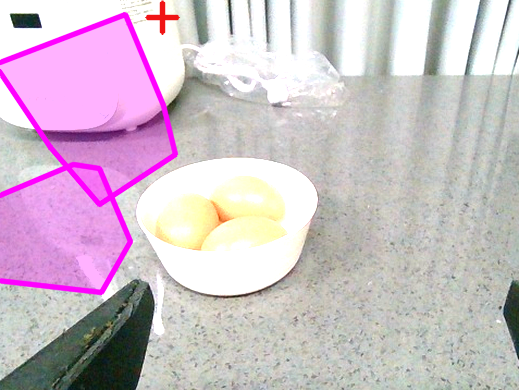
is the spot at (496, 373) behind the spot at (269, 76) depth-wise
no
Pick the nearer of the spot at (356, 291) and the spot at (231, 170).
the spot at (356, 291)
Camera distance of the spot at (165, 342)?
around 0.252 m
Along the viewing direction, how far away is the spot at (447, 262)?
around 0.299 m
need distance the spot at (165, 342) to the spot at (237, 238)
around 0.073 m
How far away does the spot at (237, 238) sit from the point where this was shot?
around 0.262 m
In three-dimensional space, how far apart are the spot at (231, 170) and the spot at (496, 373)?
around 0.222 m
